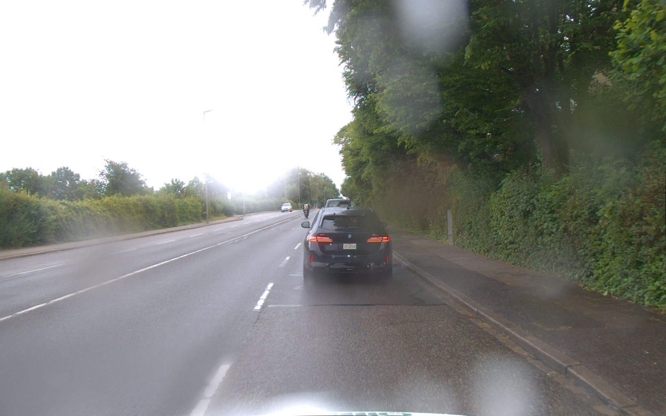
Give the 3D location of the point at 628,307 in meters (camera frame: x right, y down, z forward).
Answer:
(3.86, 1.31, 7.46)

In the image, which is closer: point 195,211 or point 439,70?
point 439,70

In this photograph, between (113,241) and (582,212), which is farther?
(113,241)

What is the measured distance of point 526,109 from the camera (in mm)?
14236

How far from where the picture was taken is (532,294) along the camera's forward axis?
8801 millimetres

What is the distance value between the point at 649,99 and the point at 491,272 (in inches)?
217

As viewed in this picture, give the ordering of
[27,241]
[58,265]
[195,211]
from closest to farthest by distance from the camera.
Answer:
1. [58,265]
2. [27,241]
3. [195,211]

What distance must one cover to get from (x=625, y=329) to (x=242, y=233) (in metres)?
25.4

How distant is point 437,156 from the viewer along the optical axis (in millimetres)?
20129

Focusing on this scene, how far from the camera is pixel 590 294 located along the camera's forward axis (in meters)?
8.54

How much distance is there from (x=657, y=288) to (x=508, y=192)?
5.64m

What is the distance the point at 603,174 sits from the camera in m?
9.12

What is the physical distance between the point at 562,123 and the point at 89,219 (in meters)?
25.5

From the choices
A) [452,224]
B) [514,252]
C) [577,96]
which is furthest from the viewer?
[452,224]

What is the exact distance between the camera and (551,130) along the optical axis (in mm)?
14913

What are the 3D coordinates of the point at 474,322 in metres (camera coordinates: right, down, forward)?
(1.83, 1.51, 7.53)

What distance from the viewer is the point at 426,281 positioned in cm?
1136

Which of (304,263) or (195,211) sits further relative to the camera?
(195,211)

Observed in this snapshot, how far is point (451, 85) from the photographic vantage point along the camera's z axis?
12026 mm

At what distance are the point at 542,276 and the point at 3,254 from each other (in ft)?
62.1

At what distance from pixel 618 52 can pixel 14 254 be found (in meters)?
20.9

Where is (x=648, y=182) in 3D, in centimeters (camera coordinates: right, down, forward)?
(404, -28, 731)

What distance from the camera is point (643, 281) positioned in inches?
304
